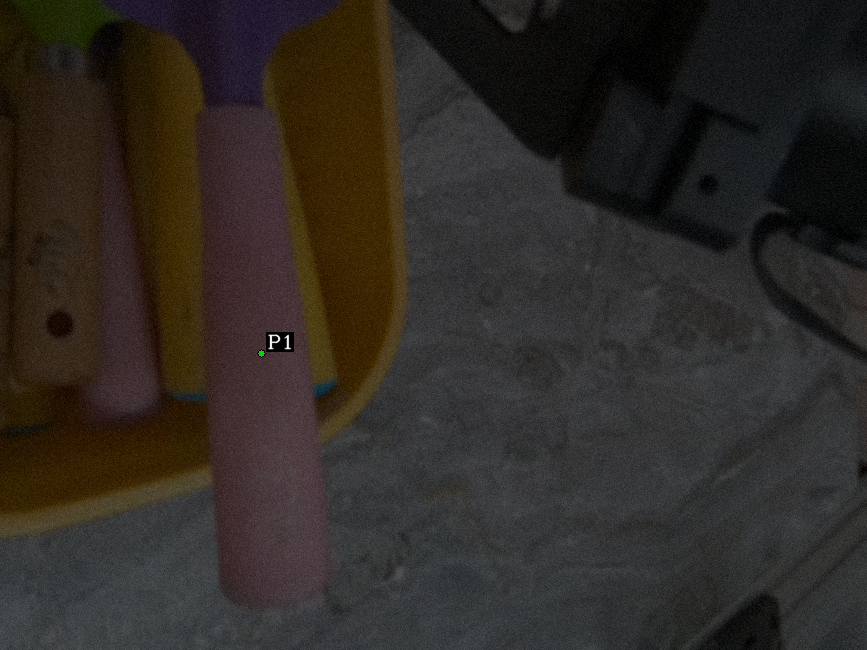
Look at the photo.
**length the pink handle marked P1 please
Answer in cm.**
about 9.9 centimeters

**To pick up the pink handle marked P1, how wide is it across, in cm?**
about 2.1 centimeters

